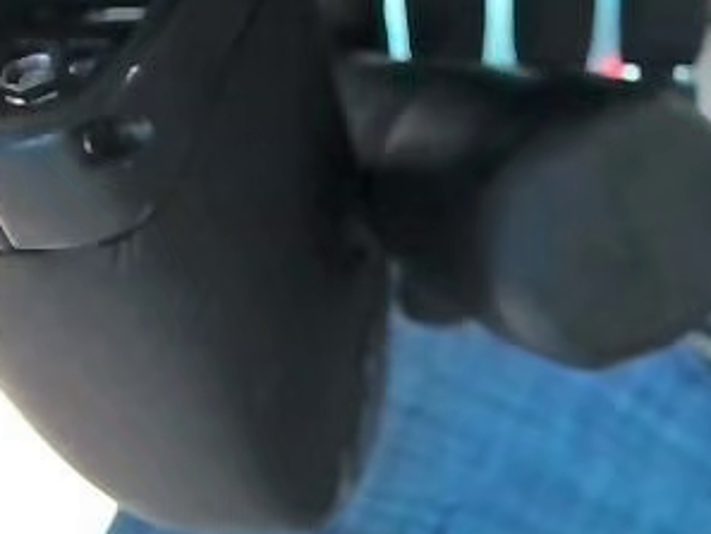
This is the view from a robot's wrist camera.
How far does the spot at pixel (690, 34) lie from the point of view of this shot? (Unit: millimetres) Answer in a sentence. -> From the lens, the spot at pixel (690, 34) is about 97 mm away.
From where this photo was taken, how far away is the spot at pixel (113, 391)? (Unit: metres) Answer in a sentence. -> Along the camera's viewing axis, the spot at pixel (113, 391) is 0.078 m out.
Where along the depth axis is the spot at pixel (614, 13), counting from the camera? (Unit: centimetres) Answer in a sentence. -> The range from the camera to the spot at pixel (614, 13) is 9.7 cm.
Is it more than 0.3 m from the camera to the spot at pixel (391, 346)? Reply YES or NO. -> NO
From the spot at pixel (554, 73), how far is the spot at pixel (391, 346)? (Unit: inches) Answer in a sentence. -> The segment joining the spot at pixel (554, 73) and the spot at pixel (391, 346) has a length of 4.7 in.
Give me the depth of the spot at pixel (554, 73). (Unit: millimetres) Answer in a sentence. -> The camera sees the spot at pixel (554, 73) at a depth of 83 mm.
